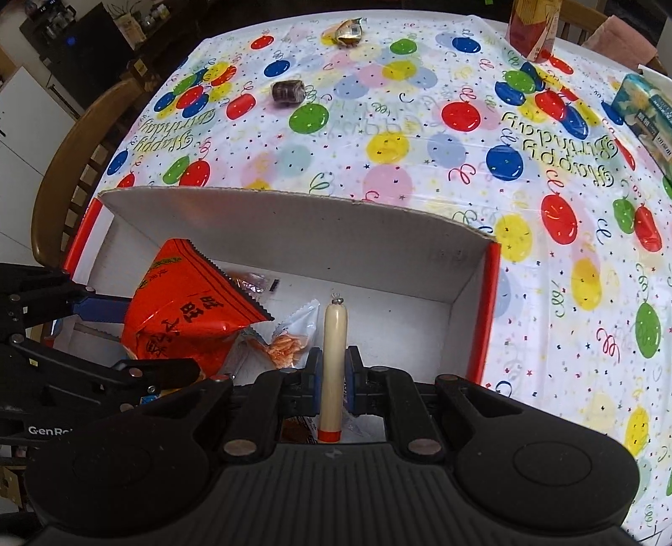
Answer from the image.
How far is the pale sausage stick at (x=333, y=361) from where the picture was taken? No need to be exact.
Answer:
Close to 13 centimeters.
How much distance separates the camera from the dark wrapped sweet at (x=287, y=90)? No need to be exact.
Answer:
About 30 centimeters.
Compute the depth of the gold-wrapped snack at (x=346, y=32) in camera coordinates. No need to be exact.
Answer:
I'd say 33 centimeters.
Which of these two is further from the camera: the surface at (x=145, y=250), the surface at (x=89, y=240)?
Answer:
the surface at (x=145, y=250)
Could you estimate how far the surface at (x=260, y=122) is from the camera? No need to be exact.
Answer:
The camera is 33 centimeters from the surface at (x=260, y=122).
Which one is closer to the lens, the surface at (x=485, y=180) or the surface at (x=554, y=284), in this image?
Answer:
Should be the surface at (x=554, y=284).
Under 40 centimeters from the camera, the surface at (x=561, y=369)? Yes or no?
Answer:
Yes
